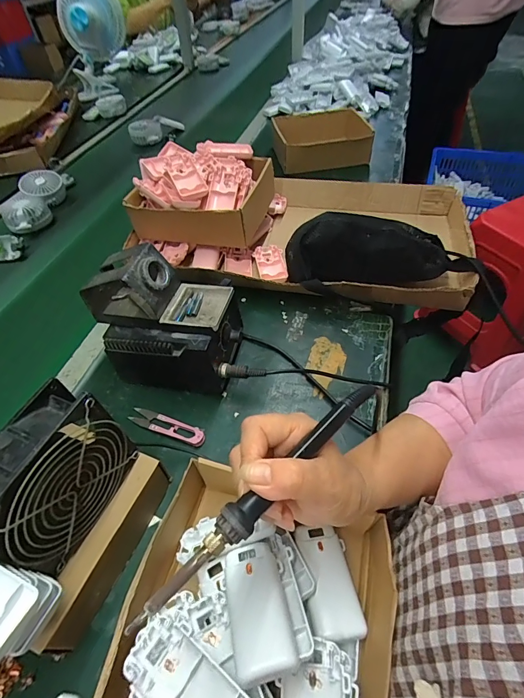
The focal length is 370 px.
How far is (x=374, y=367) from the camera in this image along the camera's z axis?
19.31 inches

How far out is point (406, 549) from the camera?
302 mm

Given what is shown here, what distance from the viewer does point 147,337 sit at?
43.1cm

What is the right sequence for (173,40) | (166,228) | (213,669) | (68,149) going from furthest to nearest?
(173,40) → (68,149) → (166,228) → (213,669)

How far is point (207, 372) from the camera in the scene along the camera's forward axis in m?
0.459

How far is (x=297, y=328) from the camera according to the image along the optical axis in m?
0.543

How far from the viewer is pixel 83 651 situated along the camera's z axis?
1.039ft

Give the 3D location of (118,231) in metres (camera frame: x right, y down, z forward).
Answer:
(-0.337, -0.276, 0.858)

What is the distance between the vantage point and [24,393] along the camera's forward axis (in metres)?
0.658

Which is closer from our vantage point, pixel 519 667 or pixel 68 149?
pixel 519 667

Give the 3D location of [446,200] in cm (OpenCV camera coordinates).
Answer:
(34.3, -27.7, 68.0)

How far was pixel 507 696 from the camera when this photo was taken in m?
0.185

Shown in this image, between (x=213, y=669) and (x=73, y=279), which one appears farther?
(x=73, y=279)

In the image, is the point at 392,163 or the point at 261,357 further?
the point at 392,163

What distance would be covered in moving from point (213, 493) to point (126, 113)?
1333 mm

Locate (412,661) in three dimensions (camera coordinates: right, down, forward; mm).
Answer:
(101, 209, 245)

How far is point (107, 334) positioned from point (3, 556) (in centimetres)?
25.1

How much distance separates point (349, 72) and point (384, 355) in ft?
3.620

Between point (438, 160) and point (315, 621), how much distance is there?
6.108ft

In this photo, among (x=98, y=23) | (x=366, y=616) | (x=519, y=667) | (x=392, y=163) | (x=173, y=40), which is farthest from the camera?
(x=173, y=40)

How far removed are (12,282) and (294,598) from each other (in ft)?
2.347

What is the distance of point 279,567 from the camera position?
31.0 cm

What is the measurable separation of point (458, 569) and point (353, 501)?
7.4 centimetres
